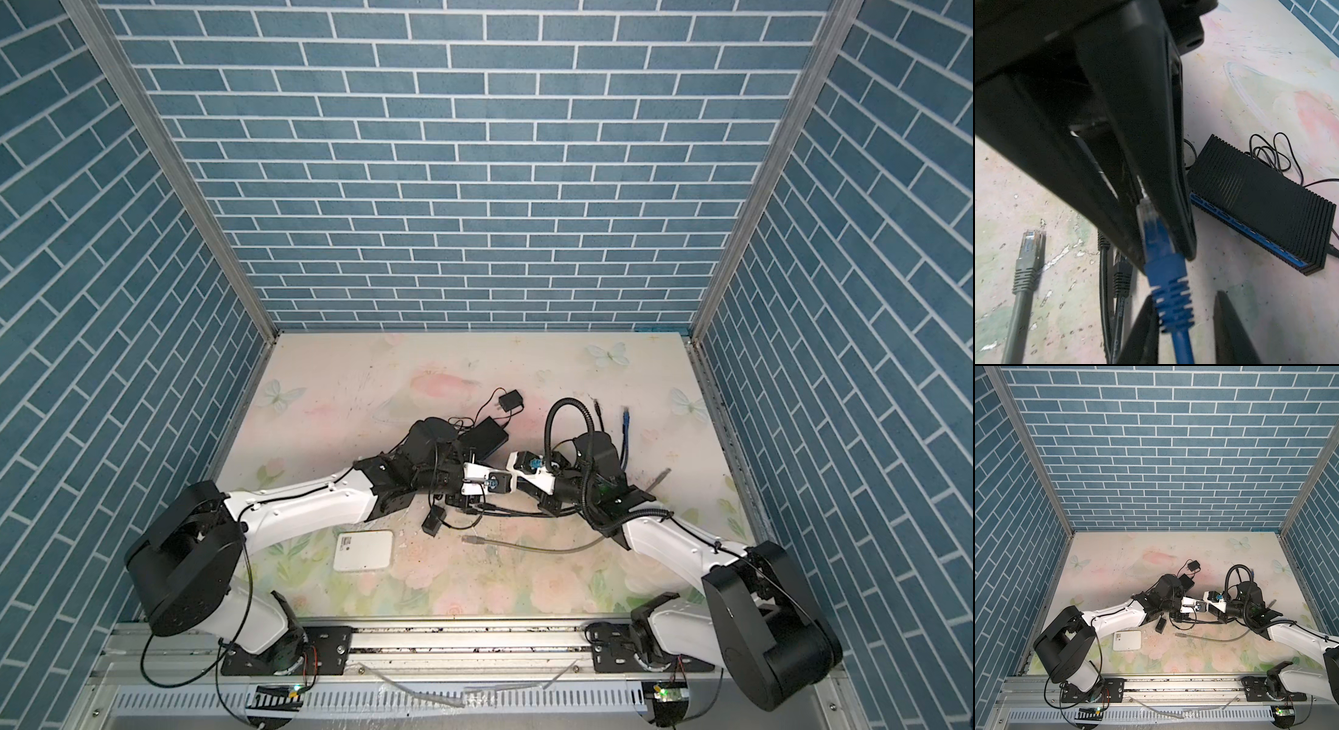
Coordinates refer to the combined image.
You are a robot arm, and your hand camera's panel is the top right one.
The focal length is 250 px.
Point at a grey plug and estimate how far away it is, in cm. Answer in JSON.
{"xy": [1029, 256], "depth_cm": 18.6}
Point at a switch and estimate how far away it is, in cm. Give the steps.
Pixel: (1259, 194)
Endpoints: (1195, 164), (1328, 245)
Size in the image = √((1328 − 1195)² + (245 − 164)²) = 156 px
True size ≈ 13.9 cm
Depth = focal length × true size ÷ size in the image = 250 × 13.9 ÷ 156 = 22.3 cm
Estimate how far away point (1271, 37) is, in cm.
52.9
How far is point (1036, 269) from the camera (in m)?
0.188
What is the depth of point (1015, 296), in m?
0.179
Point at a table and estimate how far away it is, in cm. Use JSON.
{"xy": [1302, 314], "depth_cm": 21.5}
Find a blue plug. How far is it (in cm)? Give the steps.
Pixel: (1152, 233)
Endpoints: (1152, 289), (1188, 283)
Size in the image = √((1188 − 1152)² + (289 − 283)²) = 36 px
True size ≈ 1.2 cm
Depth = focal length × true size ÷ size in the image = 250 × 1.2 ÷ 36 = 8.3 cm
